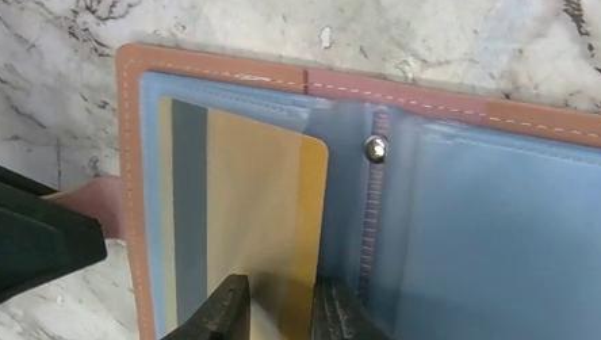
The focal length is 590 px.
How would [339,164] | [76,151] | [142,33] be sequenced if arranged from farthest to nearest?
[76,151]
[142,33]
[339,164]

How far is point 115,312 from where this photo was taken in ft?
0.69

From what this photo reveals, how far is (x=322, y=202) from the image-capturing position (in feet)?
0.44

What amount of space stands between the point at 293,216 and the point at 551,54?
66mm

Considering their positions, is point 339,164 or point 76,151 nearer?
point 339,164

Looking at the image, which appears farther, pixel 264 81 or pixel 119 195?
pixel 119 195

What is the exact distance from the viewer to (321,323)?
0.12 meters

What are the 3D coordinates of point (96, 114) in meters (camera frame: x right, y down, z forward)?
(-0.063, -0.017, 0.184)

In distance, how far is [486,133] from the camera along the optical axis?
0.12m

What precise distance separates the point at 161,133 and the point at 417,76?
0.07m

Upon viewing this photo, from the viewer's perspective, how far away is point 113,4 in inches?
6.62

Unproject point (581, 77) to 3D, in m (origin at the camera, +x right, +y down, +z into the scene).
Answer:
(0.054, -0.017, 0.112)

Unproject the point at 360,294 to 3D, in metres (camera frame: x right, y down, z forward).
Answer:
(0.015, 0.031, 0.143)

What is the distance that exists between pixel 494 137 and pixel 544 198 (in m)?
0.02

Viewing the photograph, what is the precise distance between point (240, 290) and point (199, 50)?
0.214 feet

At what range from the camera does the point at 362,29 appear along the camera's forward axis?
132mm

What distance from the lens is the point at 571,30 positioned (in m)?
0.11

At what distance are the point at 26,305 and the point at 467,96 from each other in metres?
0.20

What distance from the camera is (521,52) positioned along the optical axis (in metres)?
0.12

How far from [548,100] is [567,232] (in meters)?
0.03

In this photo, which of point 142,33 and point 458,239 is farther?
point 142,33

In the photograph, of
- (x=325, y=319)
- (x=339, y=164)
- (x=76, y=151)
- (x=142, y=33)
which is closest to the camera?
(x=325, y=319)

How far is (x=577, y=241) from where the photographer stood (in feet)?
0.37
